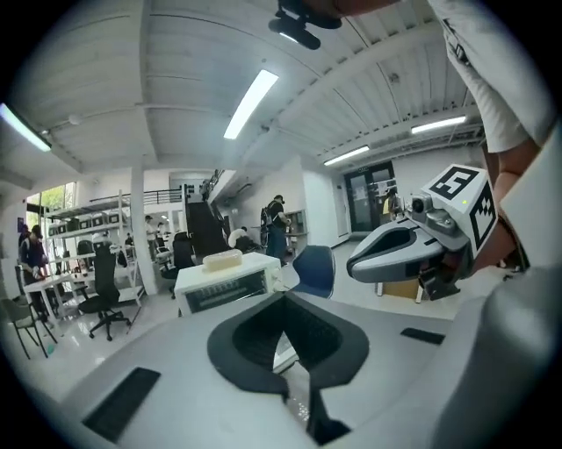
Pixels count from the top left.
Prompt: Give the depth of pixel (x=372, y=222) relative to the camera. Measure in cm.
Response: 421.0 centimeters.

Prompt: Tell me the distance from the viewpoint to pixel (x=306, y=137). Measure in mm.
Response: 2639 millimeters.

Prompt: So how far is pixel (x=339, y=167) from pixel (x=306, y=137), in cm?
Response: 229.3 centimeters.

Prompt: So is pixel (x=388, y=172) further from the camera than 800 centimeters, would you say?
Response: No.

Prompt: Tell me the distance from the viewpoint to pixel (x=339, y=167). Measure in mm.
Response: 4348 millimeters.

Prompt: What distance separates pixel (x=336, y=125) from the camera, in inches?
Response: 87.9 inches.

